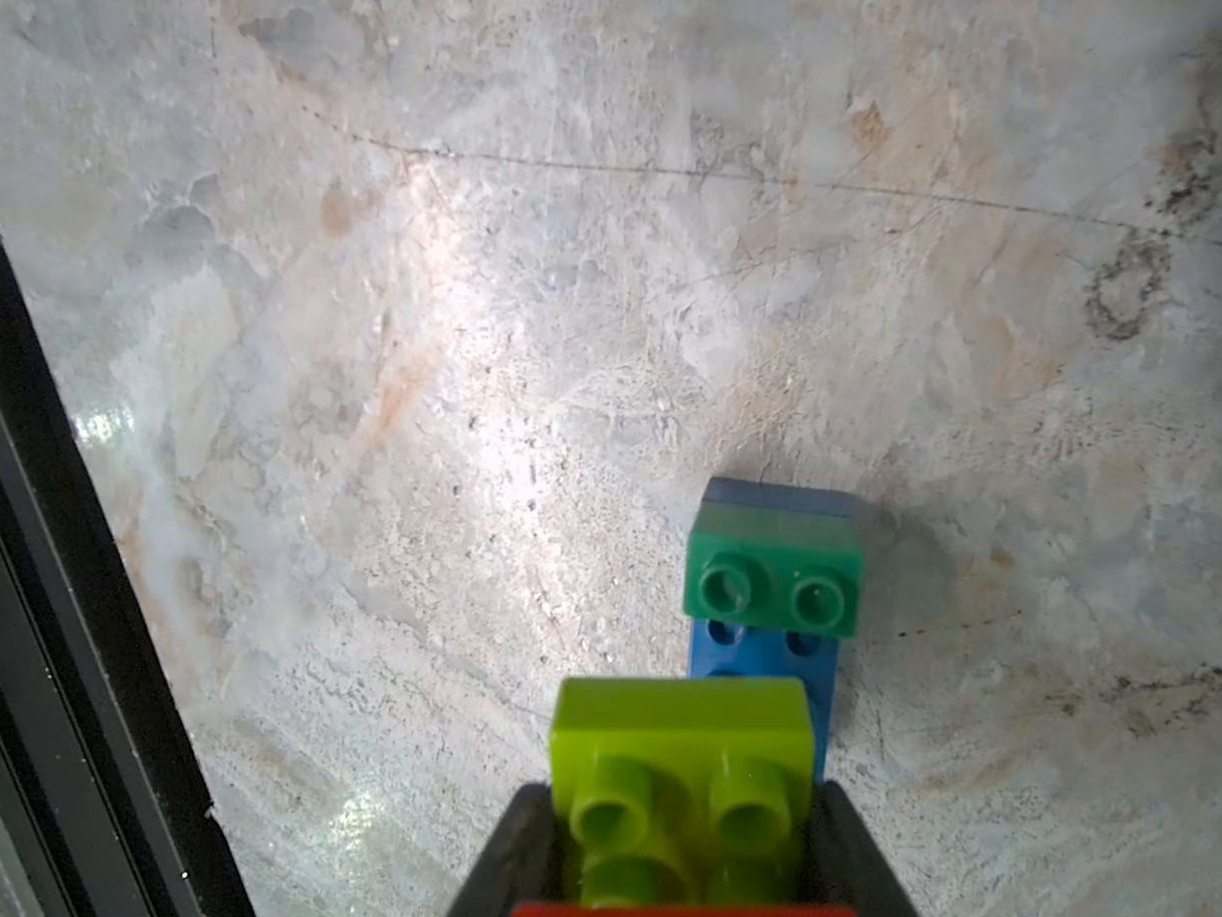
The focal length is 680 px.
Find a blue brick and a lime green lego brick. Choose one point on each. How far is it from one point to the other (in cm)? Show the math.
Blue brick: pixel (740, 493), depth ≈ 15.1 cm
Lime green lego brick: pixel (679, 760), depth ≈ 7.9 cm
Offset in the image plane ≈ 2.8 cm
Depth offset = 15.1 − 7.9 = 7.2 cm
Straight-line distance = √(offset in the image plane² + depth offset²) = √(2.8² + 7.2²) = 7.7 cm
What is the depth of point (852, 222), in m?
0.143
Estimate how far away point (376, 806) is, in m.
0.193
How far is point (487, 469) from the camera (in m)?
0.167
